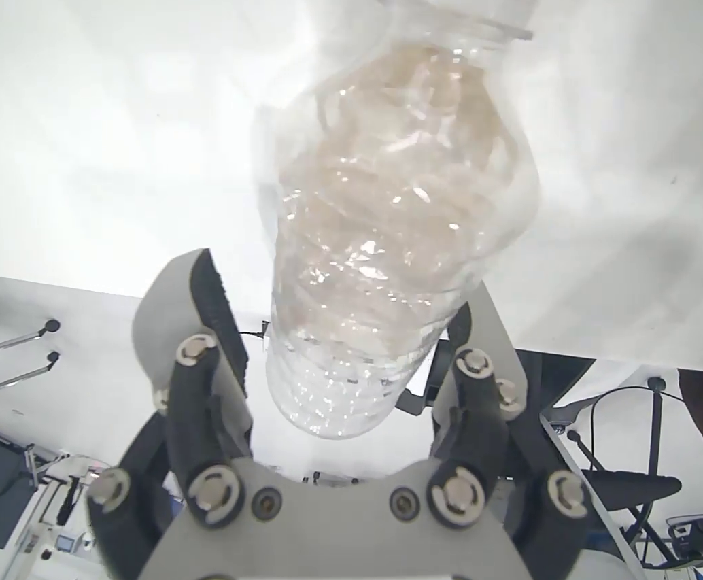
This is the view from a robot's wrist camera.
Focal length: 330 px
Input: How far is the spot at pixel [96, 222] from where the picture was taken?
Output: 6.0 inches
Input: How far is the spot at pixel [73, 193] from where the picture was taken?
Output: 5.5 inches
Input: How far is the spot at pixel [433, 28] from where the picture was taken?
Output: 3.2 inches
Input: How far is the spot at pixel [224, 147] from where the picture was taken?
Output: 4.6 inches
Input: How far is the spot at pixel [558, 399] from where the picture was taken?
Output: 29.3 inches
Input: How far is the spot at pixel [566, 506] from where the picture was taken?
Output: 2.6 inches
